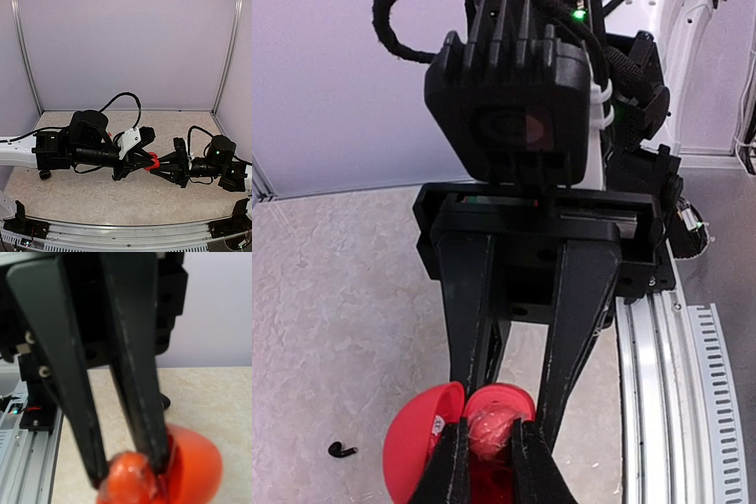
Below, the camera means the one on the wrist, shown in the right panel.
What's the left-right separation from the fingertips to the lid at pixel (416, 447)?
That's 0.019 m to the left.

